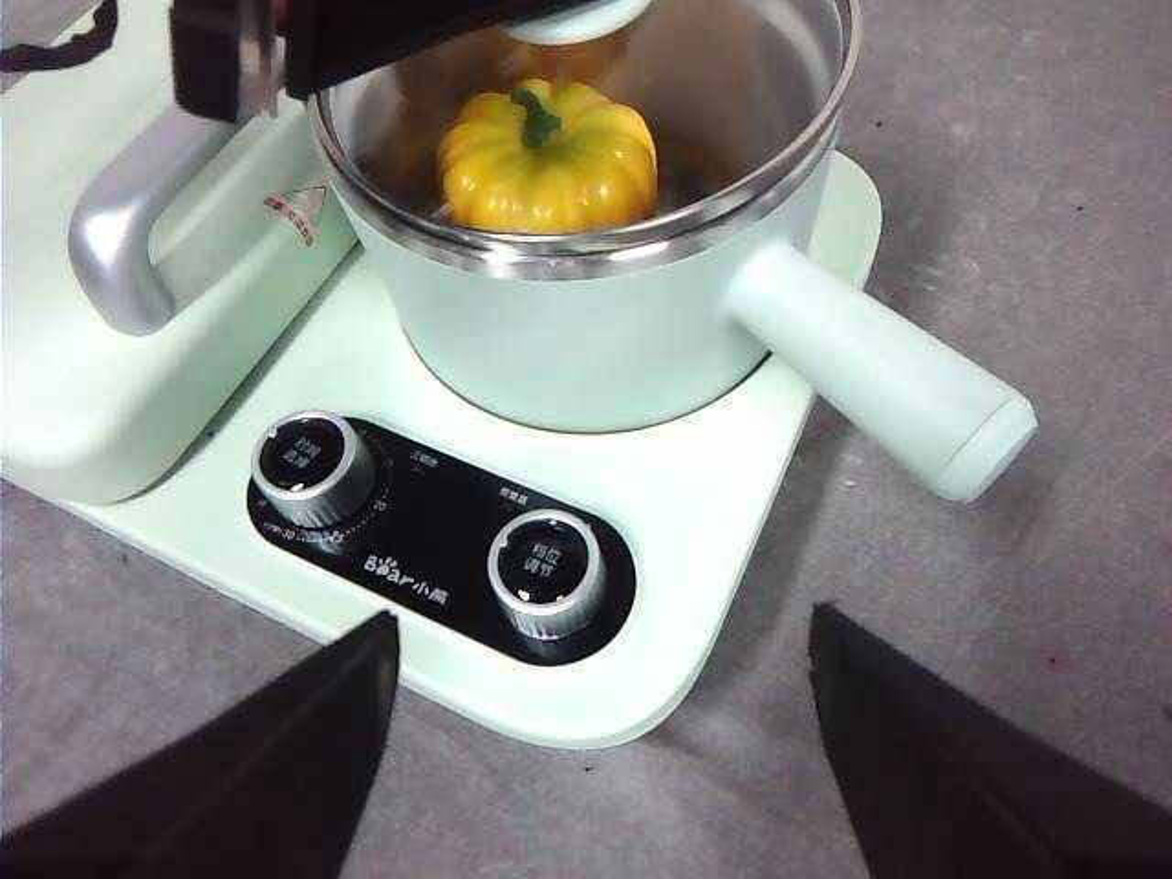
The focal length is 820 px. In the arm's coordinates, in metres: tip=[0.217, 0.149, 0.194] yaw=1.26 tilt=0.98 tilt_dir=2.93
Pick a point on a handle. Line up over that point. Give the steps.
Handle: pixel (942, 412)
Where the gripper would land: (675, 836)
Gap right in the picture ~ 0.074 m
Gap up in the picture ~ 0.073 m
Picture right, in the arm's axes = (cos(yaw), sin(yaw)) = (cos(1.26), sin(1.26)) = (0.306, 0.952)
Picture up, in the arm's axes = (-sin(yaw), cos(yaw)) = (-0.952, 0.306)
Move = gap right * picture right + gap up * picture up = 0.074 * (0.306, 0.952) + 0.073 * (-0.952, 0.306) = (-0.047, 0.093) m
Goal = tip + move = (0.217, 0.149) + (-0.047, 0.093) = (0.170, 0.242) m
Length of the move = sqrt((-0.047)**2 + 0.093**2) = 0.104 m
Lined up before moving (within 0.02 m)? 0.104 >= 0.02, so no
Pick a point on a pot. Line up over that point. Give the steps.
Pot: pixel (619, 328)
Where the gripper would land: (675, 836)
Gap right in the picture ~ -0.003 m
Gap up in the picture ~ 0.110 m
Picture right, in the arm's axes = (cos(yaw), sin(yaw)) = (cos(1.26), sin(1.26)) = (0.306, 0.952)
Picture up, in the arm's axes = (-sin(yaw), cos(yaw)) = (-0.952, 0.306)
Move = gap right * picture right + gap up * picture up = -0.003 * (0.306, 0.952) + 0.110 * (-0.952, 0.306) = (-0.106, 0.031) m
Goal = tip + move = (0.217, 0.149) + (-0.106, 0.031) = (0.111, 0.180) m
Length of the move = sqrt((-0.106)**2 + 0.031**2) = 0.110 m
Lined up before moving (within 0.02 m)? 0.110 >= 0.02, so no
